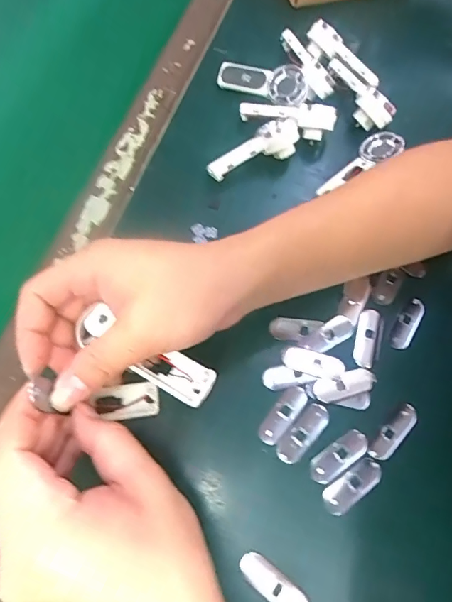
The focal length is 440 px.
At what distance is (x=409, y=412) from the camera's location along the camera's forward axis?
34.6 centimetres

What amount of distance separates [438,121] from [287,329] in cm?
45.9

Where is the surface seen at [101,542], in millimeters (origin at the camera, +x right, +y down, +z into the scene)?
(-54, 105, 197)

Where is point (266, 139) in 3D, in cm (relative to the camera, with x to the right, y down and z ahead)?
(3.8, -15.2, 40.2)

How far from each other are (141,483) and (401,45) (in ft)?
1.965

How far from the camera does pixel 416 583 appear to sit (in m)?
0.308

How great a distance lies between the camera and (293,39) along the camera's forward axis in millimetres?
449

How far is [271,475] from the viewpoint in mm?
333

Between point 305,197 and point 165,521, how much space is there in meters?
0.306

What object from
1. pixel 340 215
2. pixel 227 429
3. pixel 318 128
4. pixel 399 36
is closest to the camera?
pixel 340 215

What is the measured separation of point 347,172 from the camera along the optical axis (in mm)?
406

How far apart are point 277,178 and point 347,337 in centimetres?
16.8

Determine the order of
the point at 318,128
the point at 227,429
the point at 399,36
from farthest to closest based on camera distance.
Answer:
1. the point at 399,36
2. the point at 318,128
3. the point at 227,429

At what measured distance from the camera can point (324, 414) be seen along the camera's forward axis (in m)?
0.344

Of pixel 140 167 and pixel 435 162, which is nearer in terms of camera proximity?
pixel 435 162

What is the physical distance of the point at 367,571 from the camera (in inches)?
12.18

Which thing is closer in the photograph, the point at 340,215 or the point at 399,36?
the point at 340,215

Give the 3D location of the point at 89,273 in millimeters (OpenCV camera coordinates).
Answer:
(-80, -16, 260)

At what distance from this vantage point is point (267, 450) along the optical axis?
1.111 feet

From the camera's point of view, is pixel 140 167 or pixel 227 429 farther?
pixel 140 167

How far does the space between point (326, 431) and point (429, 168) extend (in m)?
0.219

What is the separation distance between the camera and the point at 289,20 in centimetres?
51.1

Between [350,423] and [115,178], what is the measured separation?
301 millimetres
